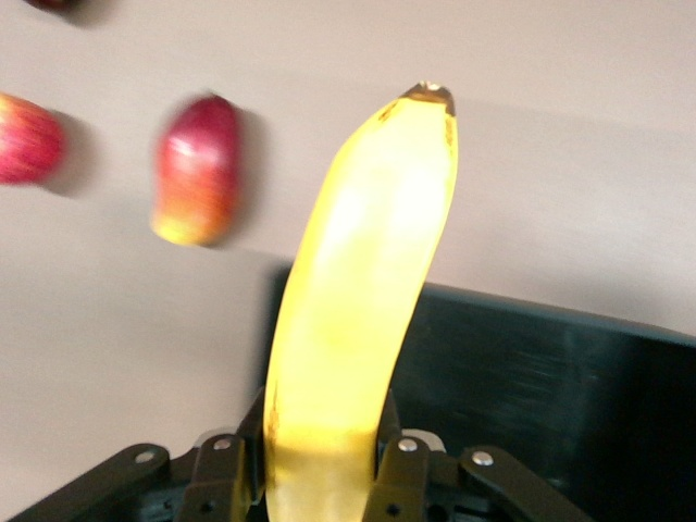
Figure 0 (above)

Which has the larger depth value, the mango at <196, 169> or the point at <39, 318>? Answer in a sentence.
Of the pair the mango at <196, 169> and the point at <39, 318>, the one farther out is the point at <39, 318>.

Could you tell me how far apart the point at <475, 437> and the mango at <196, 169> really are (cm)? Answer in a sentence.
The point at <475, 437> and the mango at <196, 169> are 31.8cm apart.

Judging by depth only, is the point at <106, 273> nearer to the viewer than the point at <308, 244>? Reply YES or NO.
NO.

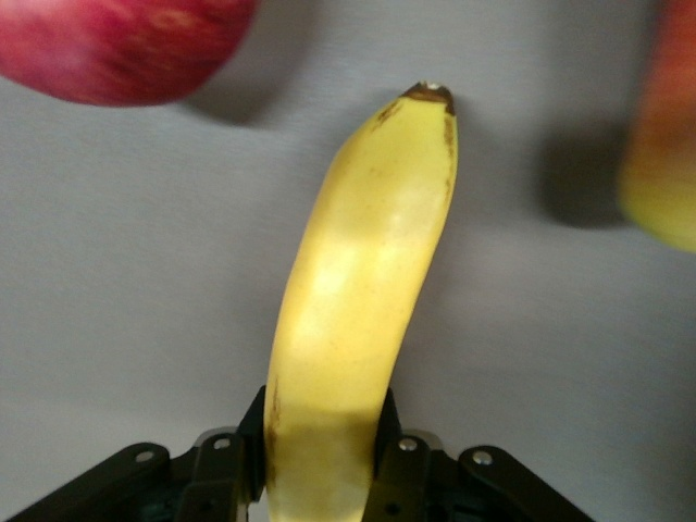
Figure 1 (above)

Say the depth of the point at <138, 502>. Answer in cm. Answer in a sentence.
The camera is separated from the point at <138, 502> by 10.3cm.

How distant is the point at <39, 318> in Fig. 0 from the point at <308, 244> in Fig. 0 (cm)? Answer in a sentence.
The point at <308, 244> in Fig. 0 and the point at <39, 318> in Fig. 0 are 40.6cm apart.

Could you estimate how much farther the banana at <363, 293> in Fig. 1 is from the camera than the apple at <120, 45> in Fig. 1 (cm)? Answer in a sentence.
Seen from the camera, the banana at <363, 293> in Fig. 1 lies further off than the apple at <120, 45> in Fig. 1 by about 2.5cm.

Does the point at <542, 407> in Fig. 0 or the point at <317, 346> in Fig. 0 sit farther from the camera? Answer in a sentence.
Ranking the point at <542, 407> in Fig. 0 and the point at <317, 346> in Fig. 0 by depth, the farther comes out as the point at <542, 407> in Fig. 0.

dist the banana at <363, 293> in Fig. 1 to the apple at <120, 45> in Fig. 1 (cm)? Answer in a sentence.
From the banana at <363, 293> in Fig. 1 to the apple at <120, 45> in Fig. 1 it is 7.9cm.

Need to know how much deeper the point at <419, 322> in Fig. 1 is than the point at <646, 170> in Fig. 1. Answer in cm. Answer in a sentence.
The front-to-back separation from the point at <646, 170> in Fig. 1 back to the point at <419, 322> in Fig. 1 is 5.7cm.

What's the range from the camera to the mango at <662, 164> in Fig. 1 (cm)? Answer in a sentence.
The mango at <662, 164> in Fig. 1 lies at roughly 9.7cm from the camera.

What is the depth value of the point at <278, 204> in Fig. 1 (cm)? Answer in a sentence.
Looking through the camera, the point at <278, 204> in Fig. 1 is about 15.1cm away.

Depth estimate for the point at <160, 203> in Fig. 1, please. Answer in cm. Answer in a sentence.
The range from the camera to the point at <160, 203> in Fig. 1 is 15.7cm.

